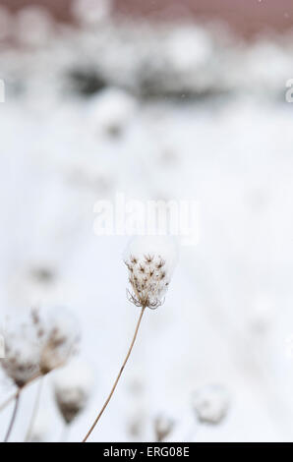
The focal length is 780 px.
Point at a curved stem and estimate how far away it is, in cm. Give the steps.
Pixel: (117, 377)
Endpoints: (85, 441), (145, 307)
Size in the image = √((145 − 85)² + (441 − 307)²) = 147 px
Actual size ≈ 12.5 cm
Distance = focal length × actual size ÷ size in the image = 780 × 12.5 ÷ 147 = 66.3 cm
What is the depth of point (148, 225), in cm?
100.4
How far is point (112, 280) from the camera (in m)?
1.05
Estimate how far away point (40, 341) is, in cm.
70.1
